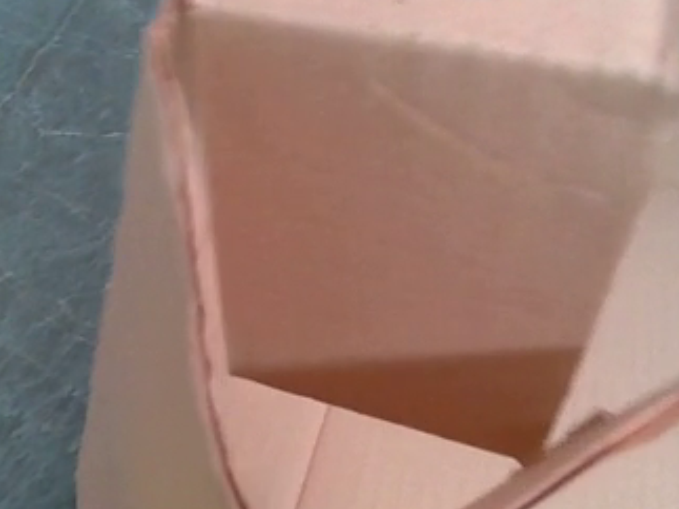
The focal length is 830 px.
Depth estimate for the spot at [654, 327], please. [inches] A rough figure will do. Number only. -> 8
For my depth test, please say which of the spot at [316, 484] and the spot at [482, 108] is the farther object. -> spot at [316, 484]
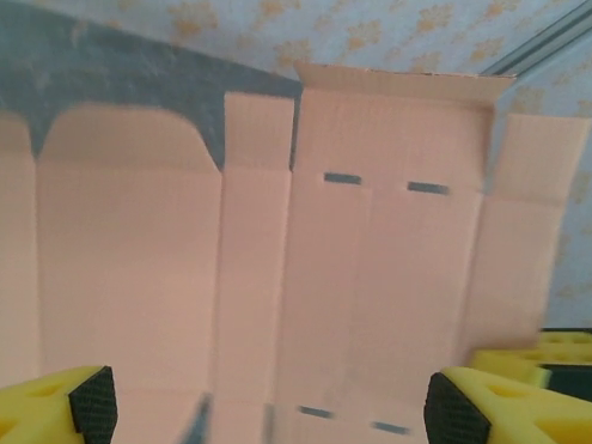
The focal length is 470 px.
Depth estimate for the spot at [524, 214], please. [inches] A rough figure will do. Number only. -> 10
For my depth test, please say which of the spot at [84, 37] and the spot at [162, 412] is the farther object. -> spot at [84, 37]
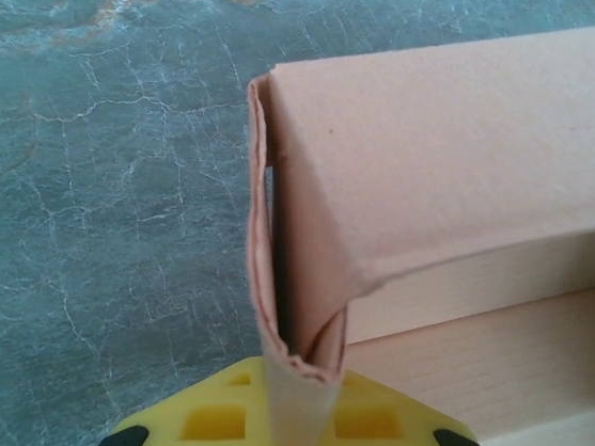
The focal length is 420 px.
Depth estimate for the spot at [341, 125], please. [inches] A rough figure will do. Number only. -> 3
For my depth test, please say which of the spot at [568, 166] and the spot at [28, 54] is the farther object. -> spot at [28, 54]
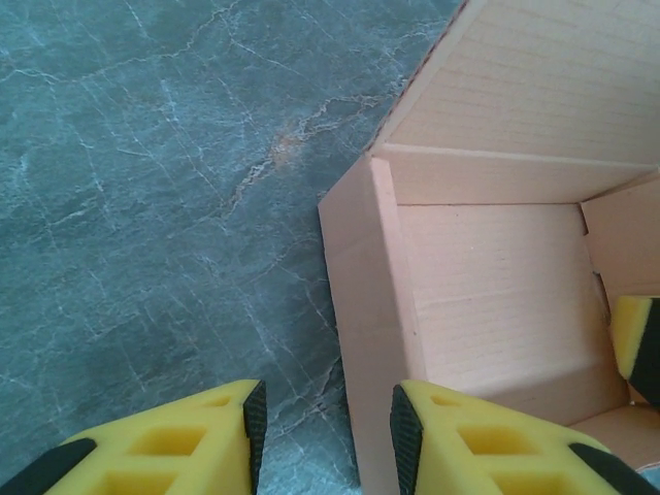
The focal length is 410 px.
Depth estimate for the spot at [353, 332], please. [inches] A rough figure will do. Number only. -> 5
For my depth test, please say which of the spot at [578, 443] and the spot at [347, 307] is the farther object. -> spot at [347, 307]
